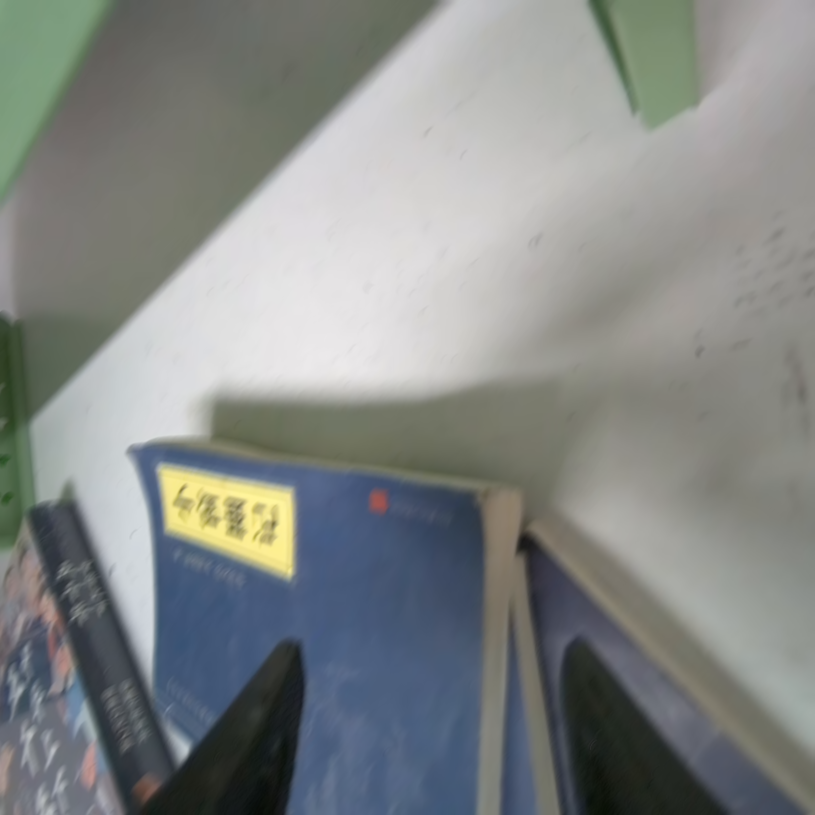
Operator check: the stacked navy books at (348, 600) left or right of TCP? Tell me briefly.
Looks like left.
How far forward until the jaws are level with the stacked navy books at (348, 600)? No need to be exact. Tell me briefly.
Around 4 cm forward.
